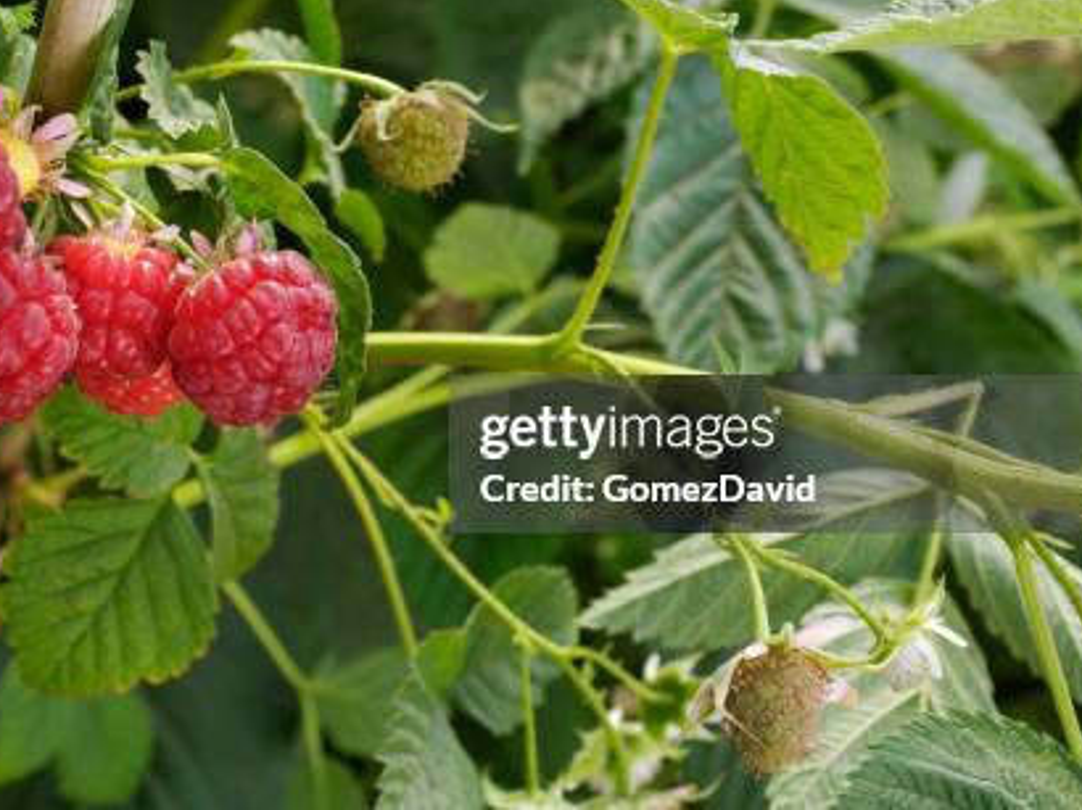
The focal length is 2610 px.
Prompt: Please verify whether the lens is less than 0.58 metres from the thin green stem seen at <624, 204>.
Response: Yes.

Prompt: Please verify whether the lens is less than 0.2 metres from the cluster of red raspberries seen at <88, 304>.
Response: No.

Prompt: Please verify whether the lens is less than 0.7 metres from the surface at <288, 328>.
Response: Yes.

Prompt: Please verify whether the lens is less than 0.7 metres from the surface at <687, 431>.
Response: Yes.

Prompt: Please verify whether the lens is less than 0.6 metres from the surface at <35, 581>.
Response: Yes.

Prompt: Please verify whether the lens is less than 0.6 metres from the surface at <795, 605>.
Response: Yes.

